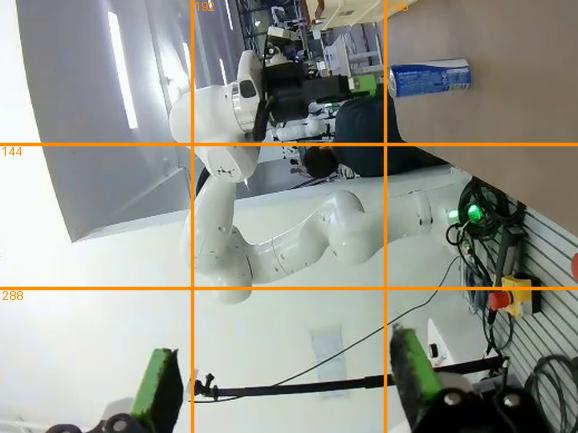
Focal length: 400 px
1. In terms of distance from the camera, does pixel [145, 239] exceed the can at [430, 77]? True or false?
true
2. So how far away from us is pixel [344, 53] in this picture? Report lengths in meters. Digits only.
4.48
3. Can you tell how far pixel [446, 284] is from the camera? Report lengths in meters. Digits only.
2.04
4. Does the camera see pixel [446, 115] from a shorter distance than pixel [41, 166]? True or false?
true
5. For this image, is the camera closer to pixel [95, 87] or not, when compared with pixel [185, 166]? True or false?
true
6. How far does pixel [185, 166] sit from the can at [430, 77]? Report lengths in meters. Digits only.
4.37
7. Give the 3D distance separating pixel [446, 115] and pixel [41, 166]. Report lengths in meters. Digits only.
2.18
